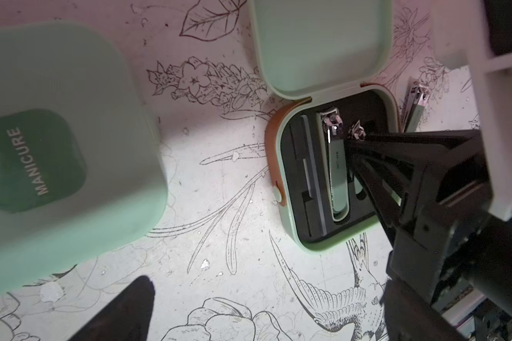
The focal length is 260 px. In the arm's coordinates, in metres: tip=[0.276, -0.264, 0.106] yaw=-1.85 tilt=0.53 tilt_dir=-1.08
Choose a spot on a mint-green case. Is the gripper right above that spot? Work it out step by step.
Mint-green case: at (40, 178)
Where the gripper would land: (218, 208)
Offset right in the picture ≈ -0.088 m
Offset up in the picture ≈ 0.033 m
Picture right, in the arm's axes = (cos(yaw), sin(yaw)) = (cos(-1.85), sin(-1.85)) = (-0.276, -0.961)
Picture up, in the arm's axes = (-sin(yaw), cos(yaw)) = (0.961, -0.276)
Move = offset right · picture right + offset up · picture up = -0.088 · (-0.276, -0.961) + 0.033 · (0.961, -0.276) = (0.056, 0.075) m
Goal = tip + move = (0.276, -0.264) + (0.056, 0.075) = (0.332, -0.189) m
Distance to move = √(0.056² + 0.075²) = 0.094 m
Lined up (within 0.02 m)? 0.094 ≥ 0.02, so no
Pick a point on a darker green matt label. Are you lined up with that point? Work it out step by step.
Darker green matt label: at (22, 156)
Where the gripper would land: (218, 208)
Offset right in the picture ≈ -0.093 m
Offset up in the picture ≈ 0.044 m
Picture right, in the arm's axes = (cos(yaw), sin(yaw)) = (cos(-1.85), sin(-1.85)) = (-0.276, -0.961)
Picture up, in the arm's axes = (-sin(yaw), cos(yaw)) = (0.961, -0.276)
Move = offset right · picture right + offset up · picture up = -0.093 · (-0.276, -0.961) + 0.044 · (0.961, -0.276) = (0.068, 0.077) m
Goal = tip + move = (0.276, -0.264) + (0.068, 0.077) = (0.344, -0.187) m
Distance to move = √(0.068² + 0.077²) = 0.103 m
Lined up (within 0.02 m)? 0.103 ≥ 0.02, so no
